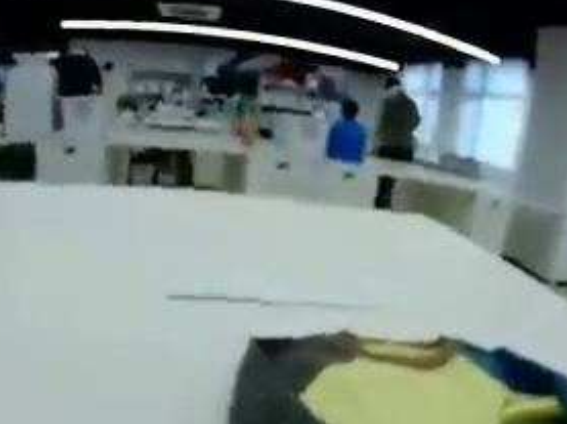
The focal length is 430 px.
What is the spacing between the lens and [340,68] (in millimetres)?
5856

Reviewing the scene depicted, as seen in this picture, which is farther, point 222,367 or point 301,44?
point 301,44

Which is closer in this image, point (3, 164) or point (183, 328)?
point (183, 328)

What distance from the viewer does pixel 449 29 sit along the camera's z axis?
4.757 m

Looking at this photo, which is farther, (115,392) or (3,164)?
(3,164)

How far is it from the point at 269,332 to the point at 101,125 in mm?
2196

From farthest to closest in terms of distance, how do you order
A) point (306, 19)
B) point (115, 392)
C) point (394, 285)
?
point (306, 19) > point (394, 285) > point (115, 392)

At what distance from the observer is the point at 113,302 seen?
434mm

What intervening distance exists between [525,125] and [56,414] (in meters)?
4.668

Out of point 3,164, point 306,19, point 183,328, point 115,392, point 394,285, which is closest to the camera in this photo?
point 115,392

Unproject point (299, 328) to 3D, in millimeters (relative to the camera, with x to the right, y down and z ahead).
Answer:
(18, 123, 449)

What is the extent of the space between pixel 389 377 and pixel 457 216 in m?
2.875

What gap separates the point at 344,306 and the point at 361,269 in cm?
15.4

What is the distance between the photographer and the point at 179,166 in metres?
4.742

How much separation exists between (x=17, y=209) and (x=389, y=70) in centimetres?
597.6

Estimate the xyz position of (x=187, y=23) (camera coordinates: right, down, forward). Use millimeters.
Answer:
(-1193, -2524, 5259)

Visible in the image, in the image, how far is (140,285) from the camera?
48.5cm

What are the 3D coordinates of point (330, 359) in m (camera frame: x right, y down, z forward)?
(0.044, 0.131, 0.374)

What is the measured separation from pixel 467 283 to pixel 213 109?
5.247 m

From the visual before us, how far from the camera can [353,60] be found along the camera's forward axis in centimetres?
584.7

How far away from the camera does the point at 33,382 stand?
276 mm

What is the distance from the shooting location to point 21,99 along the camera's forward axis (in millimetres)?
2010

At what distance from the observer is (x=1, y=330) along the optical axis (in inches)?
13.14
